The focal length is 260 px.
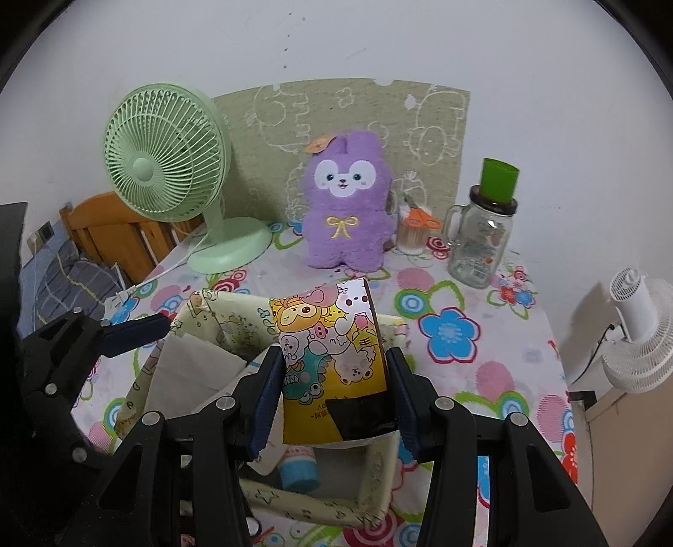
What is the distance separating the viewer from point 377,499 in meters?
0.103

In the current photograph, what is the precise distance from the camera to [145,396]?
154mm

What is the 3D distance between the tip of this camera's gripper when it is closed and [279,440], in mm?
83

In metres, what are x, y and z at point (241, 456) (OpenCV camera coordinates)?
(-0.029, 0.051, 0.064)

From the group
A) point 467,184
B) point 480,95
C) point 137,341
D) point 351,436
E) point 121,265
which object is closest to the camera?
point 351,436

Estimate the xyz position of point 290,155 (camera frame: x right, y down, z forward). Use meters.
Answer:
(-0.083, -0.247, 0.434)

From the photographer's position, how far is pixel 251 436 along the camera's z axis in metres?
0.068

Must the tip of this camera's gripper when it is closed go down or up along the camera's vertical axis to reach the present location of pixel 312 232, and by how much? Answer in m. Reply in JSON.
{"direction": "up", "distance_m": 0.119}

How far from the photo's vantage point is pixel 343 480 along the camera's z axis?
0.181 m

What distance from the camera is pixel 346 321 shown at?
0.379 feet

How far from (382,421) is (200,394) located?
0.474 ft

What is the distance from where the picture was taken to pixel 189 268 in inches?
16.86

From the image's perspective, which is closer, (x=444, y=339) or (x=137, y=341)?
(x=137, y=341)

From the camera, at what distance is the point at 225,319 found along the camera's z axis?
0.791ft

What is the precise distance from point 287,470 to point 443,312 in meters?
0.275

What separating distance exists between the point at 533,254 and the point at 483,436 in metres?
0.540

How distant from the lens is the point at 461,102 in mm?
299

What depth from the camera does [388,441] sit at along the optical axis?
0.429 ft

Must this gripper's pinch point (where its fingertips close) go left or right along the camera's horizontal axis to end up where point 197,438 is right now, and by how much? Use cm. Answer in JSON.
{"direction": "left", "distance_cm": 4.1}

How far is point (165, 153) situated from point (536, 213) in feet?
2.015

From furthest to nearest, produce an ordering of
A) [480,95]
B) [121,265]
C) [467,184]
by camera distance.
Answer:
1. [121,265]
2. [467,184]
3. [480,95]

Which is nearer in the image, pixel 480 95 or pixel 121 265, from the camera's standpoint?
pixel 480 95

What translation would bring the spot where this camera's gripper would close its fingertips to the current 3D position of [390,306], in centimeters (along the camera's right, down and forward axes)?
(7.4, -1.2, 21.4)

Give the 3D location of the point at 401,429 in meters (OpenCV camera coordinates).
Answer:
(0.024, 0.051, 0.082)

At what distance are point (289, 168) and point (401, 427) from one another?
476 millimetres

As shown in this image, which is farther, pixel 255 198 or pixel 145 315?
pixel 255 198
